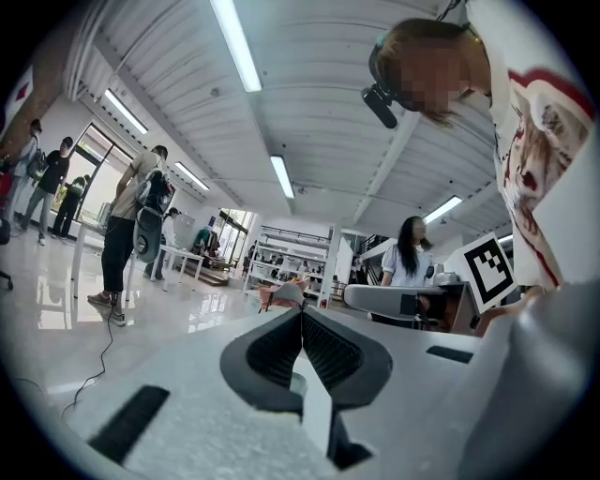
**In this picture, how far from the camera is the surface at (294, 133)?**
1.86 meters.

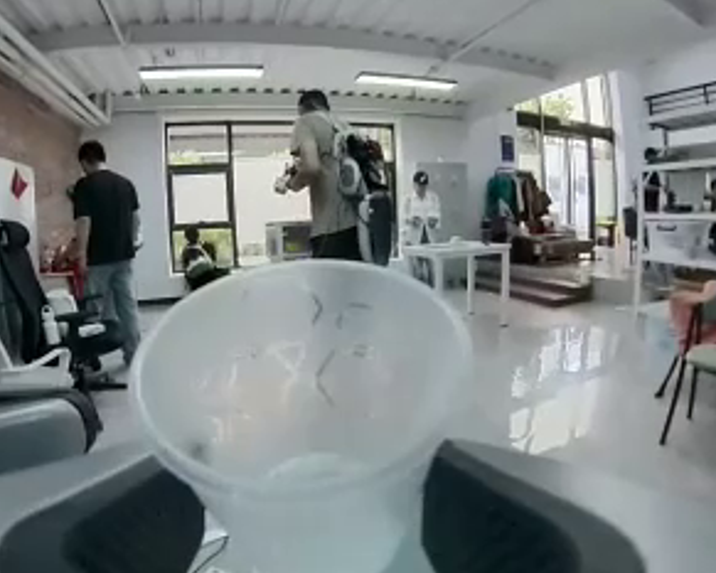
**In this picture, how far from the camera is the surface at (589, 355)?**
2.60 meters.

